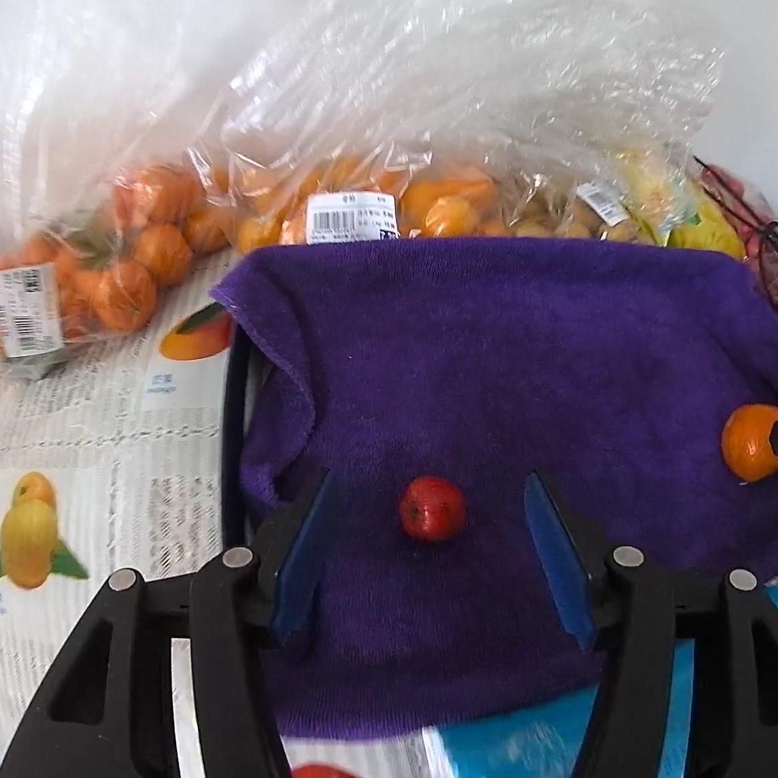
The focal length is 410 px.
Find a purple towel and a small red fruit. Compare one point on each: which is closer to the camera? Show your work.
Purple towel: pixel (506, 343), depth ≈ 21.6 cm
Small red fruit: pixel (431, 508), depth ≈ 14.3 cm
Compare the depths: 14.3 < 21.6
Closer: small red fruit
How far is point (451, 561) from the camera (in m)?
0.150
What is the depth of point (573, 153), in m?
0.223
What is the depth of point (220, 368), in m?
0.190
